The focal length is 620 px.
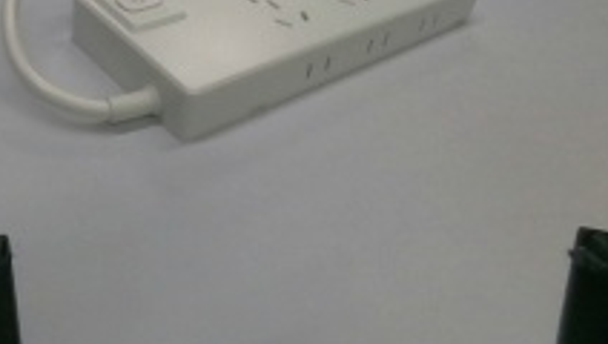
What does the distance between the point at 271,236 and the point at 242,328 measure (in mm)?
42

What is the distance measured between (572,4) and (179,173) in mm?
317

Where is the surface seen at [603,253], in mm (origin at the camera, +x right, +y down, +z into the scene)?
(39, 11, 86)

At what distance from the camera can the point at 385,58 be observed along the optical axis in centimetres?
33.5

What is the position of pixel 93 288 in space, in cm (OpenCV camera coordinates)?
(-6.8, 3.7, 19.1)

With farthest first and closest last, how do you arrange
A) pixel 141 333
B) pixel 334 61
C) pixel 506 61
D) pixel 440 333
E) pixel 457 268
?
pixel 506 61, pixel 334 61, pixel 457 268, pixel 440 333, pixel 141 333

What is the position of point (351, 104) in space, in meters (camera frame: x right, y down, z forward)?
(0.021, -0.031, 0.298)

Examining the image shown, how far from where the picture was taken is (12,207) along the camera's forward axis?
8.08 inches

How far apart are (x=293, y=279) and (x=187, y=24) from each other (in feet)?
0.41

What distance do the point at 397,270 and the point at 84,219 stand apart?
0.11m

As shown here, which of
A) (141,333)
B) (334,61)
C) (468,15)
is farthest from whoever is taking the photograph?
(468,15)

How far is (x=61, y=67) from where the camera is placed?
10.56 inches

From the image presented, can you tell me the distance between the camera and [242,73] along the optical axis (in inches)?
9.99

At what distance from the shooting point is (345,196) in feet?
0.82

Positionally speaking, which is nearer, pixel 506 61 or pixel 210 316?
pixel 210 316

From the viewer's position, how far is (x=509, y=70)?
1.165ft

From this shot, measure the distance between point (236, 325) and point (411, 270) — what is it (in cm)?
7.1

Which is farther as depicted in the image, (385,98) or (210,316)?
(385,98)

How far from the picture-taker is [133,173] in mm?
232

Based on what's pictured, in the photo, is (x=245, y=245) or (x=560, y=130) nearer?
(x=245, y=245)

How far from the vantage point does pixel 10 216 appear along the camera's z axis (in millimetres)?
202

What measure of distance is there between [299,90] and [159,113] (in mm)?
70

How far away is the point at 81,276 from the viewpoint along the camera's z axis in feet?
0.63
